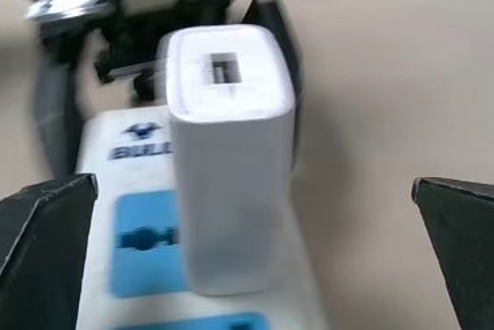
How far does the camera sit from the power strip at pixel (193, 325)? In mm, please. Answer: ~110 mm.
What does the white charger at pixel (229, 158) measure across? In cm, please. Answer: ~2.2 cm.
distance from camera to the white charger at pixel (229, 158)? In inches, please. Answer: ~3.9 in.
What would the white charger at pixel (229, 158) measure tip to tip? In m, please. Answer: ~0.059 m.
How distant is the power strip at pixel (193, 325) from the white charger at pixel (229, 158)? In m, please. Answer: ~0.037 m.
